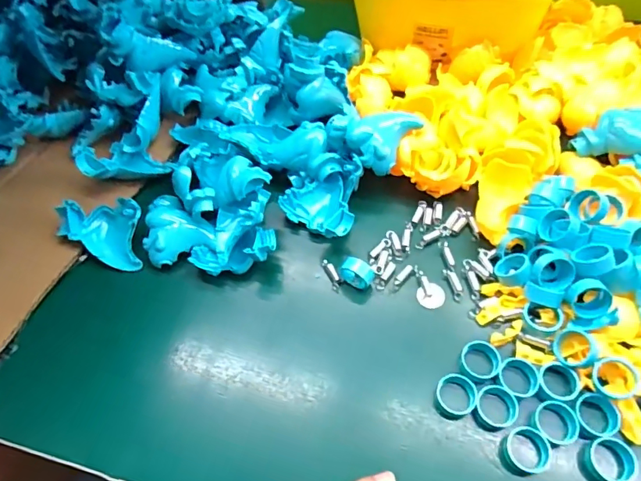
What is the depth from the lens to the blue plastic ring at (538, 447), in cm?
28.5
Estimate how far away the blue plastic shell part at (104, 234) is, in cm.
37.8
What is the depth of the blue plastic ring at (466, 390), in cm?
30.4
